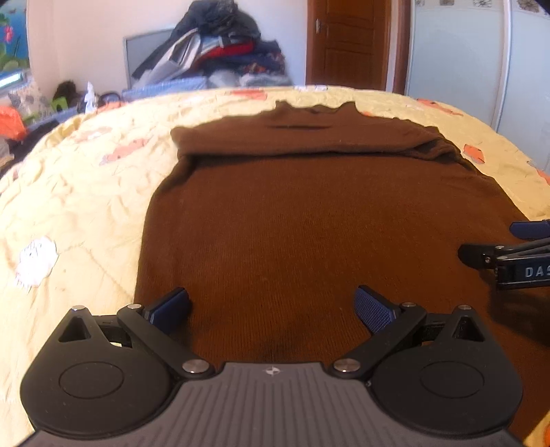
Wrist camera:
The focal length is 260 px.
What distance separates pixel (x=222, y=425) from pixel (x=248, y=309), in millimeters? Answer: About 100 mm.
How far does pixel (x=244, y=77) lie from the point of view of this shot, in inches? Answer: Its depth is about 70.1 in.
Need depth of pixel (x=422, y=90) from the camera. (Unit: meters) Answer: I'd estimate 1.157 m.
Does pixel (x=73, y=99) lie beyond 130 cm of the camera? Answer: Yes.
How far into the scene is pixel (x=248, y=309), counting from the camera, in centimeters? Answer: Looks like 13.9 cm.
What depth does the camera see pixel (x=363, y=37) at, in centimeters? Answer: 192.9 cm.
